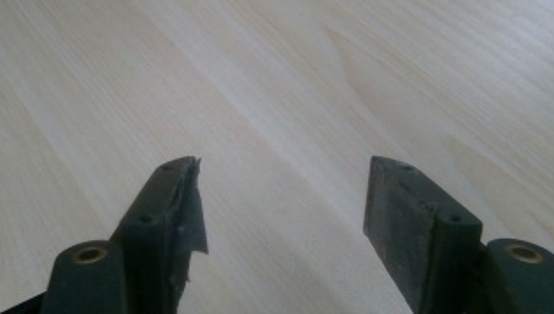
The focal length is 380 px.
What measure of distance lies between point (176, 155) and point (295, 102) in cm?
6.4

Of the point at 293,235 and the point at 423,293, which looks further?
the point at 293,235

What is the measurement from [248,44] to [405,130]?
0.303 ft

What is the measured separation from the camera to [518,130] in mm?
191

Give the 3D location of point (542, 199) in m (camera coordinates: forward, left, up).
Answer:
(0.176, -0.117, -0.019)

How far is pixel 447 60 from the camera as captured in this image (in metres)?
0.21

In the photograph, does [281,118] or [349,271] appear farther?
[281,118]

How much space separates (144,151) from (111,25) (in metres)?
0.08

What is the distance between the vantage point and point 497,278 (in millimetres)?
65

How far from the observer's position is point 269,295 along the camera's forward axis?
0.15 meters

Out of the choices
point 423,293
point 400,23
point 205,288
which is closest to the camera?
point 423,293

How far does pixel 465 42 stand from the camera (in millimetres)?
212

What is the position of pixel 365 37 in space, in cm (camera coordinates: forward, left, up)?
(21.0, -4.7, 6.4)

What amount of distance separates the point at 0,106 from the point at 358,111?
0.591 ft

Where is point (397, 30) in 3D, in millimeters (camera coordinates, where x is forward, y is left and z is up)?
(213, -65, 69)

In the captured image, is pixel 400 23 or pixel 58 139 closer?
pixel 58 139

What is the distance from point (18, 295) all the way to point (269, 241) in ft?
0.34

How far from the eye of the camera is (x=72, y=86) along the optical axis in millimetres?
189

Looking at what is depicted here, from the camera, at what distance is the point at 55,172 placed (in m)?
0.17

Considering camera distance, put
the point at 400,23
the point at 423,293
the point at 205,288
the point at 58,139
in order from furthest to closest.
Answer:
the point at 400,23 → the point at 58,139 → the point at 205,288 → the point at 423,293

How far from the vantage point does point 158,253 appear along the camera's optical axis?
0.223ft

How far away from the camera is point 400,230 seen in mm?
87

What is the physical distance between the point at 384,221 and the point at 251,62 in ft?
0.42
